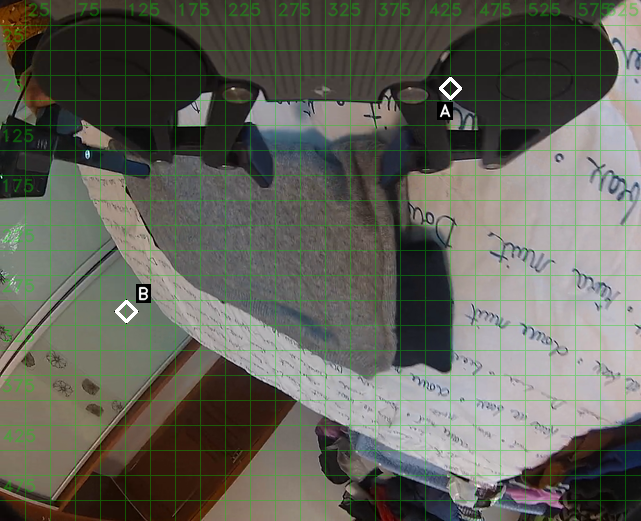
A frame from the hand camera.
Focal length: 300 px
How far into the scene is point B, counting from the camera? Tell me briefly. Seen from the camera, point B lies at a depth of 1.191 meters.
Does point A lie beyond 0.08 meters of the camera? No
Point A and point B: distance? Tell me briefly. The 3D distance between point A and point B comes to 1.536 meters.
